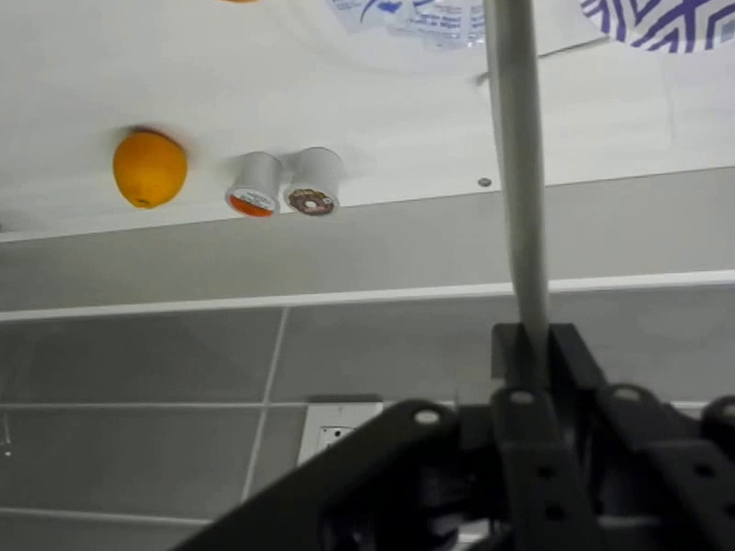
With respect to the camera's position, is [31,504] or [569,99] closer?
[569,99]

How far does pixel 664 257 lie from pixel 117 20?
459mm

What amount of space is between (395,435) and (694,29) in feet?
1.286

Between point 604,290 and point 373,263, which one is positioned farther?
point 373,263

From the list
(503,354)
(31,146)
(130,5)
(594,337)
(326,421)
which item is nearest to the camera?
(503,354)

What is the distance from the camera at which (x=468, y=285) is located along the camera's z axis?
59.8 centimetres

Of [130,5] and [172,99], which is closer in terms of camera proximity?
[130,5]

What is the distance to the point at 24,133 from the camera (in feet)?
2.146

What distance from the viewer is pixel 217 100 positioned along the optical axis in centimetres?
57.2

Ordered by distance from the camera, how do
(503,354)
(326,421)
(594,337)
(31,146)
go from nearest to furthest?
(503,354)
(594,337)
(326,421)
(31,146)

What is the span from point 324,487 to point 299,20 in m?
0.439

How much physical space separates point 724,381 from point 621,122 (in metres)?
0.218

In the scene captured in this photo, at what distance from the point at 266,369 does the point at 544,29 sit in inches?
15.66

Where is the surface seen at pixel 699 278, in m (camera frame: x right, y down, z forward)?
(0.269, 0.003, 0.530)

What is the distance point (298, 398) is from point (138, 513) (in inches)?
7.48

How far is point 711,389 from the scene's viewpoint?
1.662 feet

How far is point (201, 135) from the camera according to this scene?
61.4 centimetres

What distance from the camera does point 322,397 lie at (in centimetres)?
62.6

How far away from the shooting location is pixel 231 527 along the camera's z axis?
94 mm

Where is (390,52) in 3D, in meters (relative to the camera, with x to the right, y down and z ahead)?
(0.017, -0.162, 0.494)

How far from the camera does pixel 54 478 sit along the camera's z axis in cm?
71.3

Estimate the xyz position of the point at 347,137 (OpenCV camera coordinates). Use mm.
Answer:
(-17, -118, 585)

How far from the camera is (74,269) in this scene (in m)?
0.796
